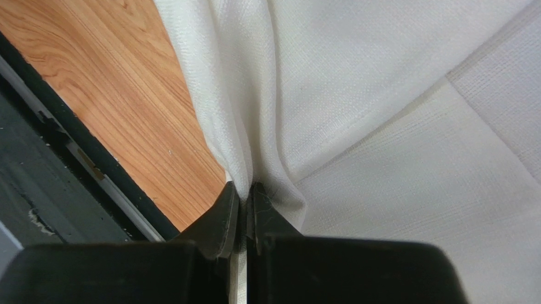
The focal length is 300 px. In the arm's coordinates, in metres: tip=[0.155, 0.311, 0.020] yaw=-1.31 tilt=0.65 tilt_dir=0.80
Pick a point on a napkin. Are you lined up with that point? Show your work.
Napkin: at (380, 94)
Going straight down, the gripper lands at: (246, 183)
Error right in the picture ≈ 0.058 m
Error up in the picture ≈ 0.049 m
Picture right, in the arm's axes = (cos(yaw), sin(yaw)) = (cos(-1.31), sin(-1.31)) = (0.258, -0.966)
Picture up, in the arm's axes = (-sin(yaw), cos(yaw)) = (0.966, 0.258)
Move = error right × picture right + error up × picture up = 0.058 × (0.258, -0.966) + 0.049 × (0.966, 0.258) = (0.062, -0.043) m
New position = tip + move = (0.155, 0.311) + (0.062, -0.043) = (0.217, 0.268) m
Distance to move = √(0.062² + (-0.043)²) = 0.075 m
Lined up (within 0.02 m)? 0.075 ≥ 0.02, so no
